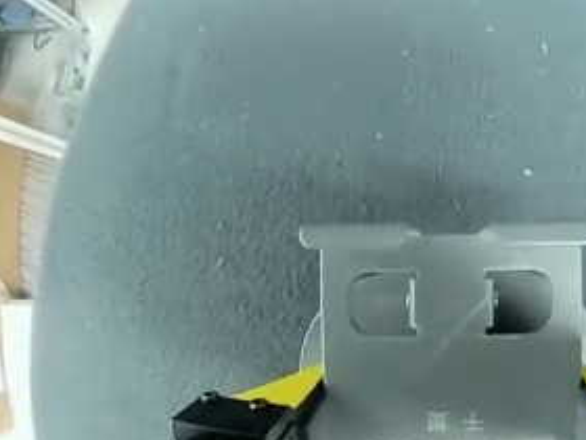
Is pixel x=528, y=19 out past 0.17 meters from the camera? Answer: no
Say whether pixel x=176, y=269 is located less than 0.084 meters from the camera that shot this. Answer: no
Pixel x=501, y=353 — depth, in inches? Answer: 3.4 inches
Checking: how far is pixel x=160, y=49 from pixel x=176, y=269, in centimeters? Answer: 9.0 centimeters
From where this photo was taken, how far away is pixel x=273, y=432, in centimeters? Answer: 7.8 centimeters
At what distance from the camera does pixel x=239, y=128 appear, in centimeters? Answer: 15.5 centimeters
